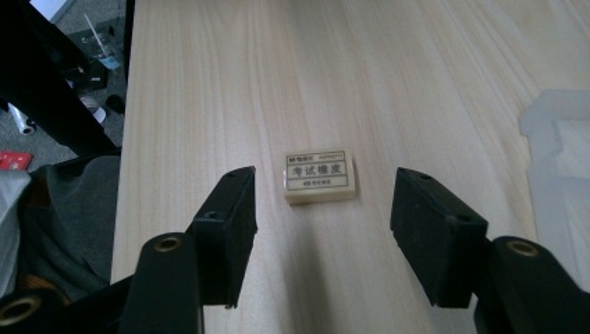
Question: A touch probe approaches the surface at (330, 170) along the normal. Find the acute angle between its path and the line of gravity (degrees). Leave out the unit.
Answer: 1

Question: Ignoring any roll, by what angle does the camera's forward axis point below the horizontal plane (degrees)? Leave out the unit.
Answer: 66

